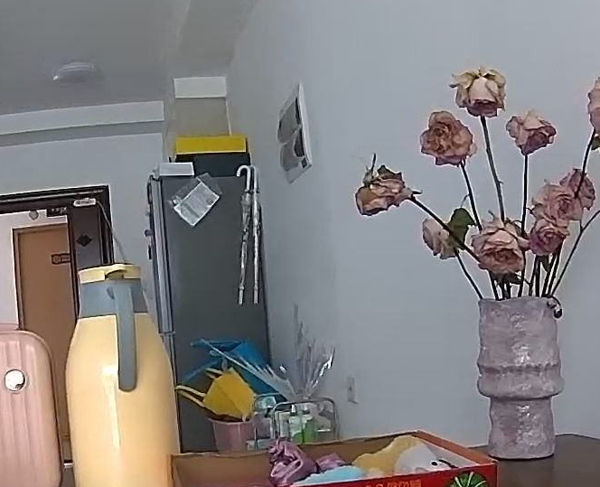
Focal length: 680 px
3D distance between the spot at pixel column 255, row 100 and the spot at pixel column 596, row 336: 9 feet.
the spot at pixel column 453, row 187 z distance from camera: 5 feet.
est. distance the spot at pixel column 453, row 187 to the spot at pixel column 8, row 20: 9 feet.
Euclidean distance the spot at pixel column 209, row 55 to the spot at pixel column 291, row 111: 4 feet.
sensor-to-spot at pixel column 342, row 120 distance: 7 feet.
